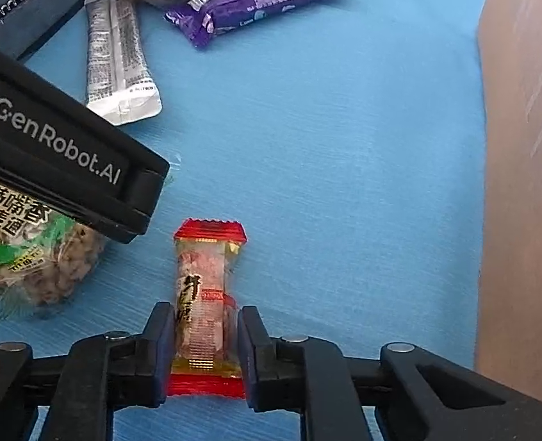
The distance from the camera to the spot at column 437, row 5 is 32.4 cm.
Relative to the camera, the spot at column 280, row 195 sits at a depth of 21.8 cm.
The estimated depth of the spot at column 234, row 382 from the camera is 14.2 cm.
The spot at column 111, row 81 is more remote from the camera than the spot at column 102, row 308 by 5.5 cm.
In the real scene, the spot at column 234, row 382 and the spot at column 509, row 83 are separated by 19.3 cm, point to point.
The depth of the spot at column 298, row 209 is 21.4 cm.
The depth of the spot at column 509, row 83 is 21.6 cm.
